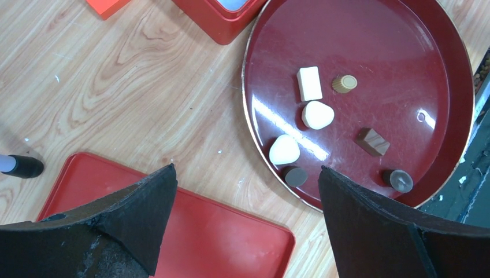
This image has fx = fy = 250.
Would panning the wrist camera slightly left bring the plate @ (370, 46) nearer the image centre?
no
From the point of view of a person staring straight into this camera, is the plate @ (370, 46) toward their right or left?
left
If the image is given a quarter turn counterclockwise, would the flat red lid @ (173, 243) end up below or above the white bar @ (309, 83)?
below
Horizontally speaking, is the brown square @ (372, 142) between the flat red lid @ (173, 243) and the right edge of the image?
yes
